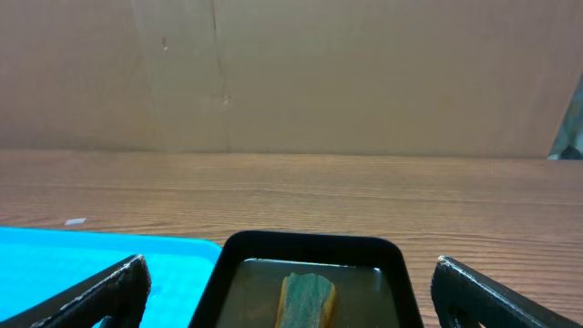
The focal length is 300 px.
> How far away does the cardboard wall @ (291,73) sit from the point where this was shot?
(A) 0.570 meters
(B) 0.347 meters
(A)
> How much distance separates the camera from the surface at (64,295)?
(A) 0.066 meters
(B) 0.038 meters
(A)
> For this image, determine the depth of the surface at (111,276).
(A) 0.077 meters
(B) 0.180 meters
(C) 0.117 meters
(A)
